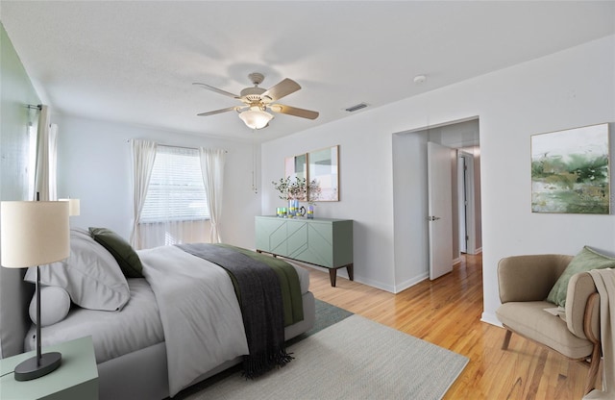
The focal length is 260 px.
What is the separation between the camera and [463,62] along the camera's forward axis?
238cm

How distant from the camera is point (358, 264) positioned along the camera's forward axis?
3914 mm

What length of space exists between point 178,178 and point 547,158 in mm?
5050

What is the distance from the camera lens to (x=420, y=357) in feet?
6.84

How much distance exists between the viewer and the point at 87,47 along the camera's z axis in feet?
6.85

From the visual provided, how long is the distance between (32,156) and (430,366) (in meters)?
3.84

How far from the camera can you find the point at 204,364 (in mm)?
1663

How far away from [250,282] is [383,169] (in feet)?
7.82

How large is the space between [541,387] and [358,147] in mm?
3040

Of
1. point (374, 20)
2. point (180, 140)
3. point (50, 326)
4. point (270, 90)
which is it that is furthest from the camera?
point (180, 140)

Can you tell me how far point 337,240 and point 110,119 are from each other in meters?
3.87

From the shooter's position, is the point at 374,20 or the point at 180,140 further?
the point at 180,140

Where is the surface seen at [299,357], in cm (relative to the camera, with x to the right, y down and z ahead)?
(-7, 126, 211)

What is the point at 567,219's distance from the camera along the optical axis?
2.19 m

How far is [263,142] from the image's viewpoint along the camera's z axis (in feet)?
19.0

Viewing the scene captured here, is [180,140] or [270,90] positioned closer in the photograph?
[270,90]

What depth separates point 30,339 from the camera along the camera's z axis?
1.41 meters

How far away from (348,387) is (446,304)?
72.5 inches

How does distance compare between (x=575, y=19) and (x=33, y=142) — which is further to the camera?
(x=33, y=142)

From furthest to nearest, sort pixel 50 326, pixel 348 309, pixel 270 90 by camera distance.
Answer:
pixel 348 309 → pixel 270 90 → pixel 50 326

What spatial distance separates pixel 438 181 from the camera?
3.97m

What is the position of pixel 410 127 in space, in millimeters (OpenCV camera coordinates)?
(1277, -897, 3242)

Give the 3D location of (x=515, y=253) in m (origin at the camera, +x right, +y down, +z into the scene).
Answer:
(1.96, 0.50, 2.47)
